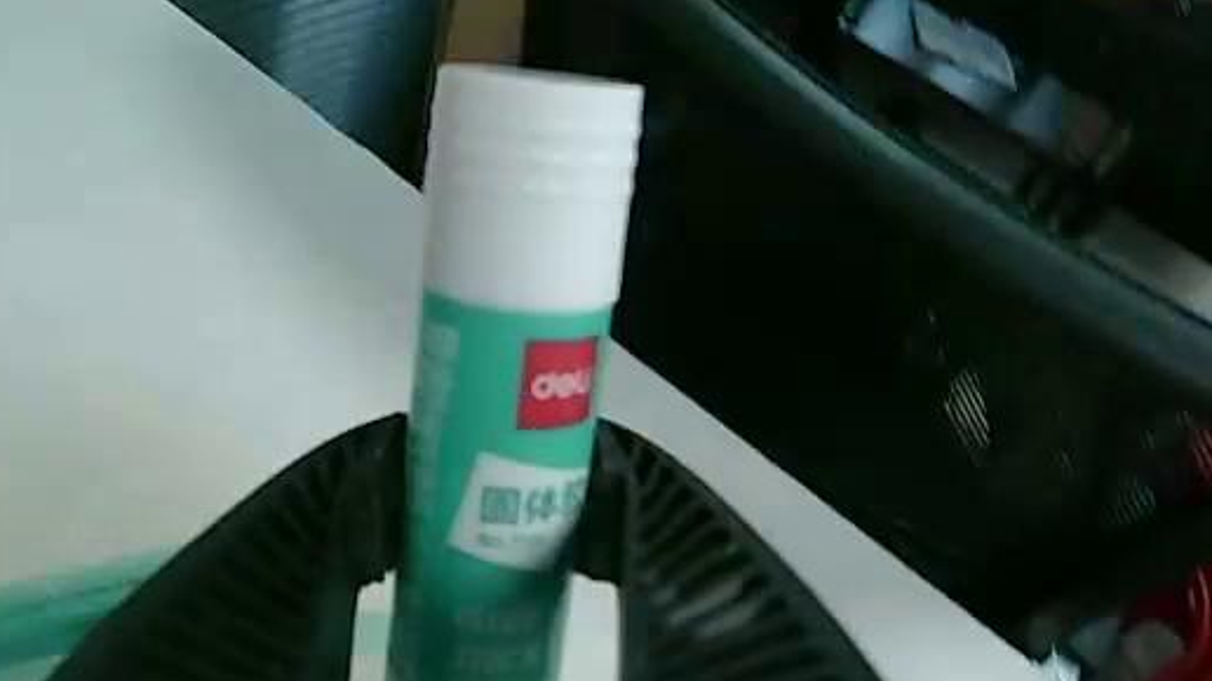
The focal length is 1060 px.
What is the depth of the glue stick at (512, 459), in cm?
12.2
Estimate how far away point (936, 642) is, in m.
0.50
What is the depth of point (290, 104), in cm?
63.5
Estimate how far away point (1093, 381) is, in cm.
50.7
